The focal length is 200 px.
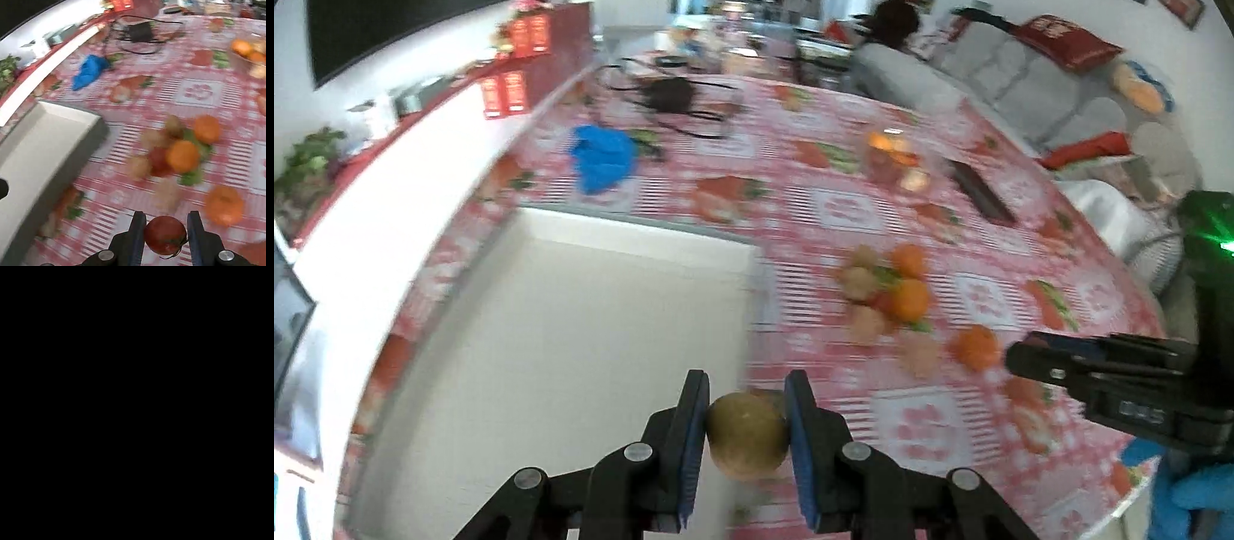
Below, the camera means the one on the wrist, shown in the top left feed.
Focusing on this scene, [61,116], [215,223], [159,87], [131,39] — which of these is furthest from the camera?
[131,39]

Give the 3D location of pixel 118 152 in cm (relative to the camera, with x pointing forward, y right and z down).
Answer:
(27.0, -2.0, 2.6)

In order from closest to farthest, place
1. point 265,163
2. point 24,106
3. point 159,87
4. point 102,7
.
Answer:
point 265,163 < point 159,87 < point 24,106 < point 102,7

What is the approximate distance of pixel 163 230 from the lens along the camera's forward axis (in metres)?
0.098

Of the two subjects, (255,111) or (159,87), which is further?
(159,87)

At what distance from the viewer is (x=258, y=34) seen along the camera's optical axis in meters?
0.409

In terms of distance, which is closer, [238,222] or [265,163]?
[238,222]

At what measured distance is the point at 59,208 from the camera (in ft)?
0.789

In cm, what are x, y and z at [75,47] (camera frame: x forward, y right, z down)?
(195.8, -63.4, -90.9)

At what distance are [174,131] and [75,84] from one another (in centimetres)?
28.7

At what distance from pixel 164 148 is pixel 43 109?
306 mm

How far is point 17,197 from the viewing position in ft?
0.903

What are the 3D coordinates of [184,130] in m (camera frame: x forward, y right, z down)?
(0.251, 0.065, -0.004)

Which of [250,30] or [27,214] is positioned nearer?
[27,214]

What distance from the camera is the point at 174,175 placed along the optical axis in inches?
8.68

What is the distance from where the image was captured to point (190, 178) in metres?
0.211

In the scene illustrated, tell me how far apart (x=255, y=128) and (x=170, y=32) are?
16.34 inches

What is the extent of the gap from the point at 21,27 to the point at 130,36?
5.831ft

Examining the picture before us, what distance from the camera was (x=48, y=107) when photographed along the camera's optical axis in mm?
394

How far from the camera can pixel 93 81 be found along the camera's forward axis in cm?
43.7

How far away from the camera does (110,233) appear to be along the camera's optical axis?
0.197m

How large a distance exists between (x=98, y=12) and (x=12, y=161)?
2728 millimetres

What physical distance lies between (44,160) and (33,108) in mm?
144
